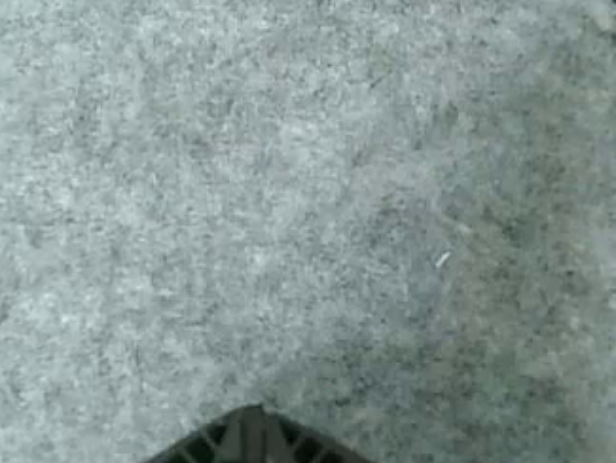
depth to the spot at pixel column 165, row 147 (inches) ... 7.0
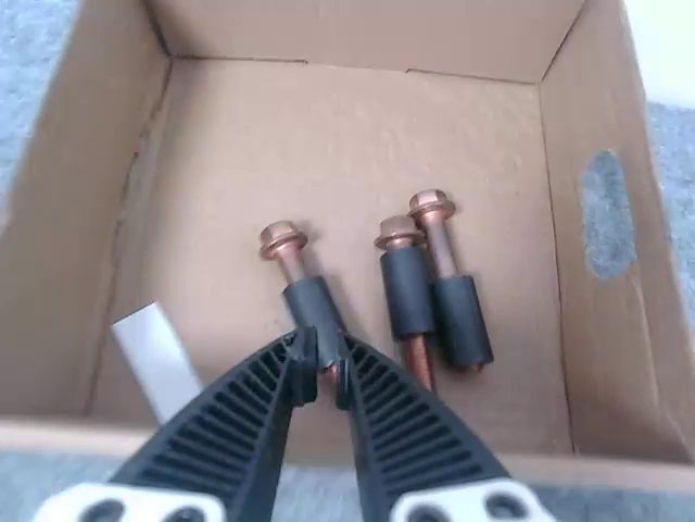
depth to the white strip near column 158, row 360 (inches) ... 7.4
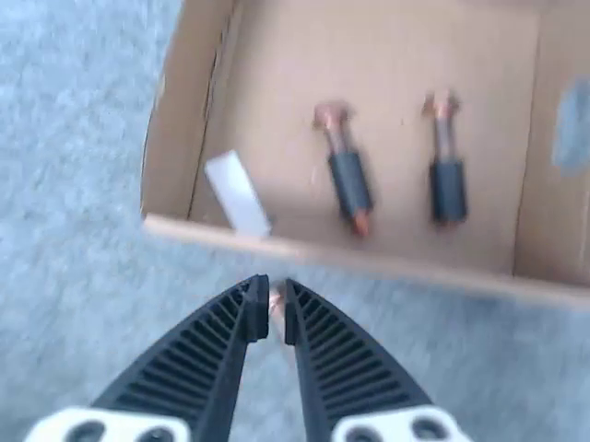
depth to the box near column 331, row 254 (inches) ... 6.3
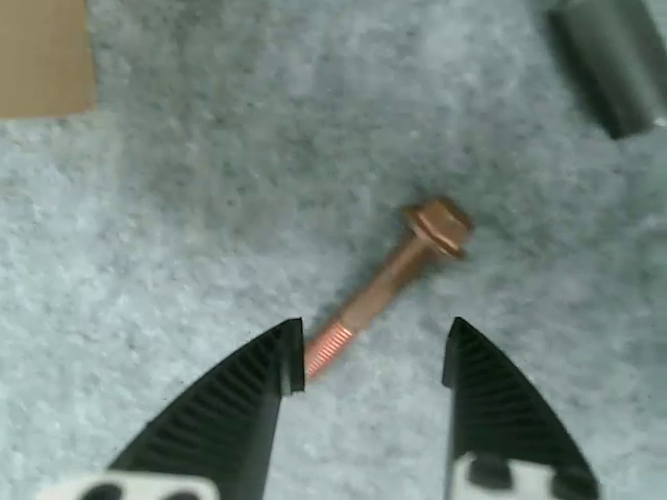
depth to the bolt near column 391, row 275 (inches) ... 5.6
